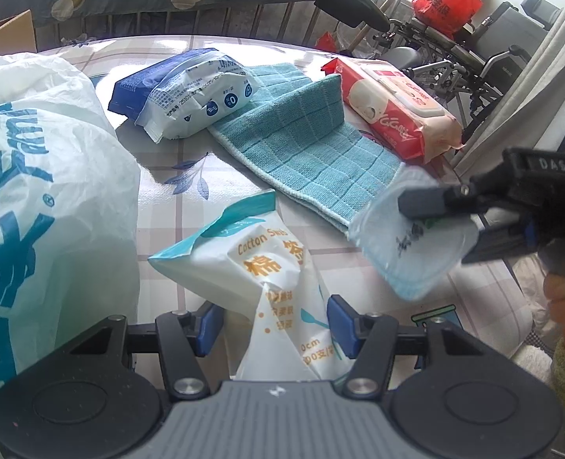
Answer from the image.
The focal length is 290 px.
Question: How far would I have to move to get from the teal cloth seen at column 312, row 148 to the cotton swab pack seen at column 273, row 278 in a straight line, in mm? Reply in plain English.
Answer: The straight-line distance between the teal cloth seen at column 312, row 148 and the cotton swab pack seen at column 273, row 278 is 171mm.

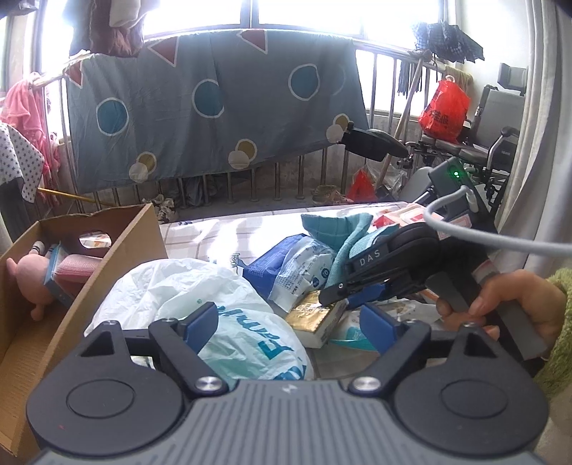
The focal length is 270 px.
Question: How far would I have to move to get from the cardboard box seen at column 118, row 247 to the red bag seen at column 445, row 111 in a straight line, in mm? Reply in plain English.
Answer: The straight-line distance between the cardboard box seen at column 118, row 247 and the red bag seen at column 445, row 111 is 1374mm.

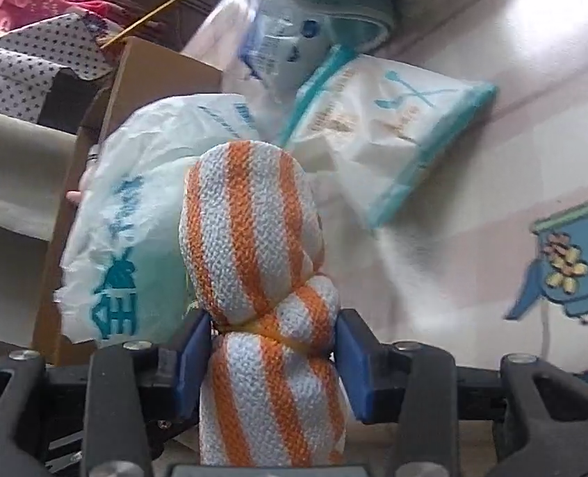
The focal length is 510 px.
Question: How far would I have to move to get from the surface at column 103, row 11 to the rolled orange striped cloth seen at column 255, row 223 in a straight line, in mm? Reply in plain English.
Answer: The straight-line distance between the surface at column 103, row 11 and the rolled orange striped cloth seen at column 255, row 223 is 2107mm.

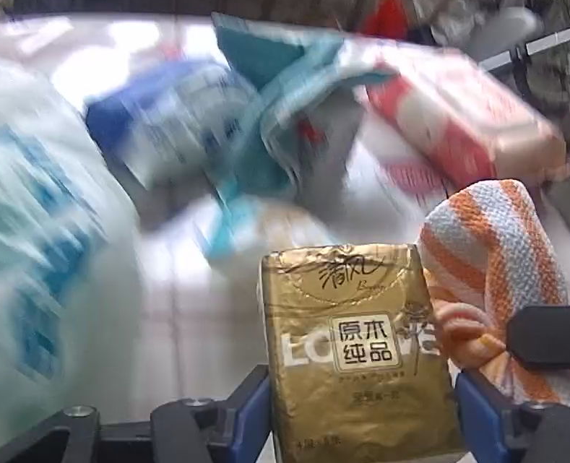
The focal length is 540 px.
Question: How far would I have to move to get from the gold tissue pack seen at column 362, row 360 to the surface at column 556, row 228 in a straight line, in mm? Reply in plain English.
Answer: The straight-line distance between the gold tissue pack seen at column 362, row 360 and the surface at column 556, row 228 is 368mm.

